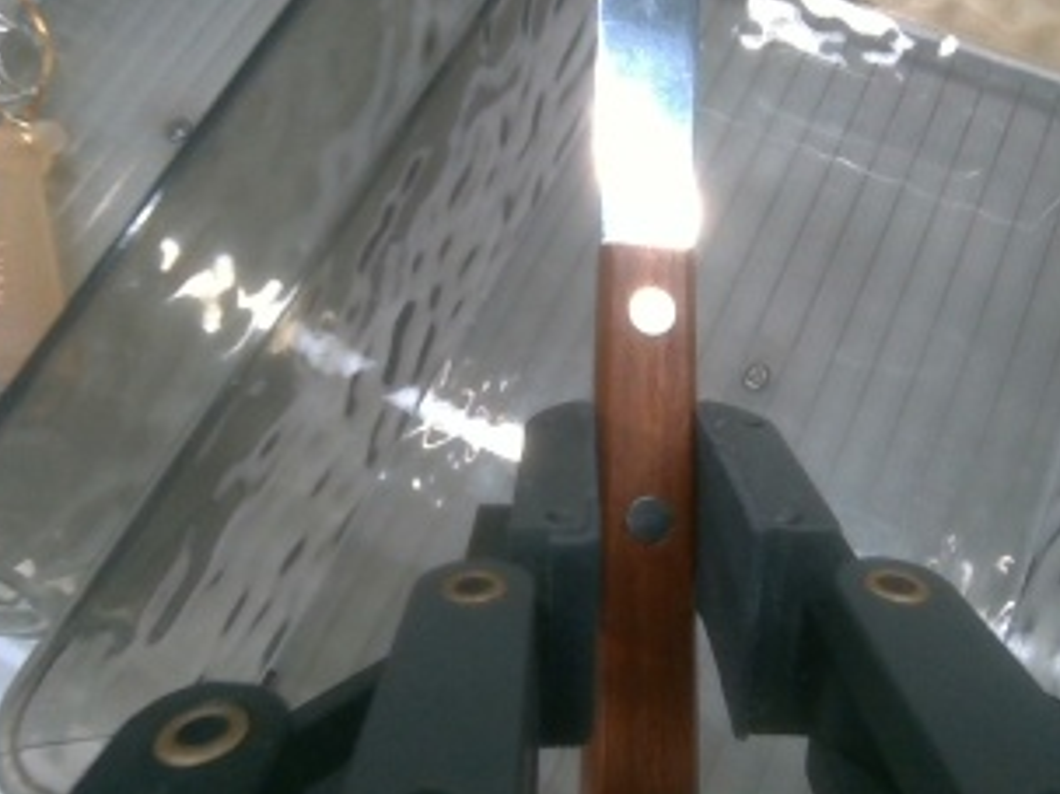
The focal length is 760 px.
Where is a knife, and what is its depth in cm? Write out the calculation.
Location: (641, 750)
Opposite edges: (598, 412), (689, 413)
Size in the image = sqrt((689 - 598)^2 + (413 - 412)^2) = 91 px
Physical size: about 1.1 cm
Depth = focal length * physical size / size in the image = 760 * 1.1 / 91 = 9.2 cm
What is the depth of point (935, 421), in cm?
19.0
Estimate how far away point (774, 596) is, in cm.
7.1
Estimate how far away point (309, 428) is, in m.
0.145
